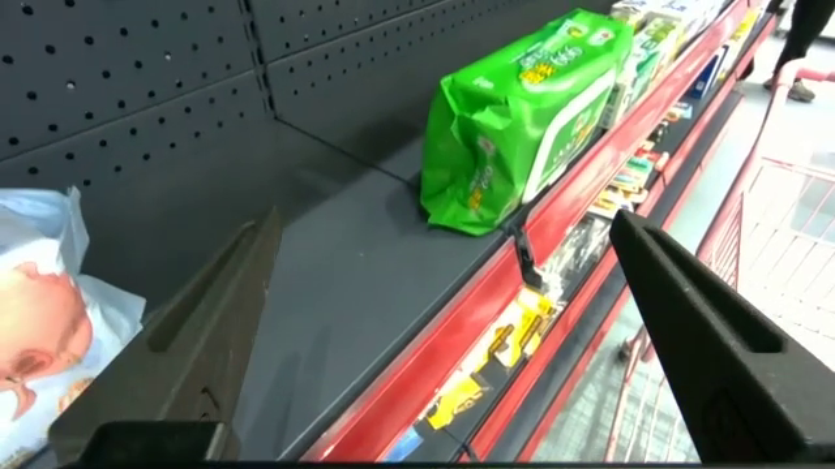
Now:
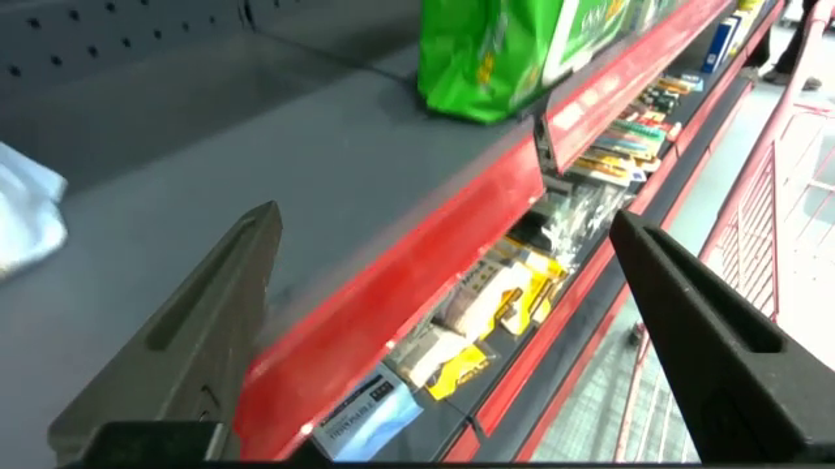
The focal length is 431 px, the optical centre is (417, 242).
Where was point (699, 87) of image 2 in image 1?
[688, 114]
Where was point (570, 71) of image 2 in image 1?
[547, 186]
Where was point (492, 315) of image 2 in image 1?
[486, 349]
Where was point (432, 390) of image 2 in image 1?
[432, 420]
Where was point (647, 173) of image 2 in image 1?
[635, 204]
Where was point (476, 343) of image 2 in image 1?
[472, 375]
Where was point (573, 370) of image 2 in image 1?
[565, 387]
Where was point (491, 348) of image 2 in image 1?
[485, 380]
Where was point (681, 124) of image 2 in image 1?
[669, 153]
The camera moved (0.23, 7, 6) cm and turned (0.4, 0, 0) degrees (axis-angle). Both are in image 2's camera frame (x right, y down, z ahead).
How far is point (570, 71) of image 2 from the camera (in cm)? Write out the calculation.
Match in image 1: (547, 186)
Lens distortion: small
With the camera's turn undone = (547, 186) rotated by (-0.4, 0, 0) degrees = (547, 189)
Parallax in y = 189 - 71 = 118 px
Pixels from centre = 189 - 242 = -53 px
Depth = (focal length * move down - pixels from centre * move ahead) / parallax = (431 * 7 - (-53) * 6) / 118 = (3017 - (-318)) / 118 = 3335 / 118 = 28.3 cm
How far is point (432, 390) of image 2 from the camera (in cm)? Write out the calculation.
Match in image 1: (432, 420)
Lens distortion: small
With the camera's turn undone = (432, 420) rotated by (-0.4, 0, 0) degrees = (432, 424)
Parallax in y = 424 - 390 = 34 px
Pixels from centre = 424 - 242 = 182 px
Depth = (focal length * move down - pixels from centre * move ahead) / parallax = (431 * 7 - 182 * 6) / 34 = (3017 - 1092) / 34 = 1925 / 34 = 56.6 cm
